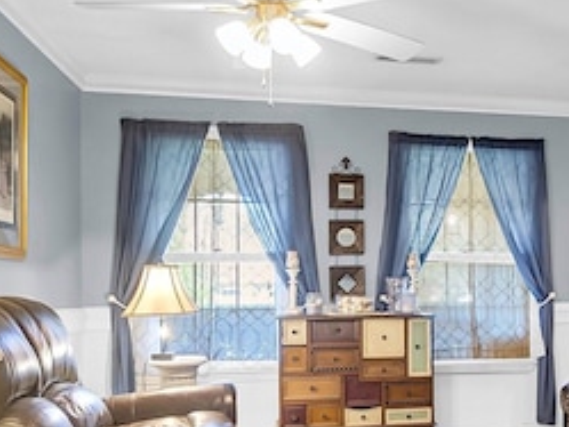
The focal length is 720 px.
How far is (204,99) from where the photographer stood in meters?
5.48

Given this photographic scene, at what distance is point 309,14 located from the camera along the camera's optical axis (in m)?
3.05

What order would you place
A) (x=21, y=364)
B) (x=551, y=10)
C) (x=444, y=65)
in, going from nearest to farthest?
(x=21, y=364) < (x=551, y=10) < (x=444, y=65)

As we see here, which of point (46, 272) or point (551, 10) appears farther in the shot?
point (46, 272)

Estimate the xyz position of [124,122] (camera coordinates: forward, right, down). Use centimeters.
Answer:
(542, -104, -60)

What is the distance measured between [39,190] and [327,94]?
2.01 metres

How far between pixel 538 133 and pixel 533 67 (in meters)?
0.99

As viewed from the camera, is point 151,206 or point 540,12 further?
point 151,206

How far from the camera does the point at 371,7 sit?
383cm

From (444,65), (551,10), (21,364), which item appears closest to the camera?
(21,364)

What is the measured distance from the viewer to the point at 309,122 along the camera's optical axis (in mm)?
5443

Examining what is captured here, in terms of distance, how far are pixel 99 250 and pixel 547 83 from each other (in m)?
3.32

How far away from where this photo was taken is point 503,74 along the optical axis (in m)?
4.79

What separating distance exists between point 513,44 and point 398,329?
200cm

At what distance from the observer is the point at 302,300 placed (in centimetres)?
524

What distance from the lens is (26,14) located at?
14.0 ft

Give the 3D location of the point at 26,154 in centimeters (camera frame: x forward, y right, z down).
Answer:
(431, -132, -29)

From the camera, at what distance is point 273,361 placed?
5360 mm

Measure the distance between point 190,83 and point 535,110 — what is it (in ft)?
8.35

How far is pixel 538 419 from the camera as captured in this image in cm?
521

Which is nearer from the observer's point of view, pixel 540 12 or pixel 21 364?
pixel 21 364

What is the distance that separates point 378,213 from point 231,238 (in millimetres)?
1077

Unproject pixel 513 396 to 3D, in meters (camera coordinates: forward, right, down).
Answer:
(5.28, 1.75, 1.41)
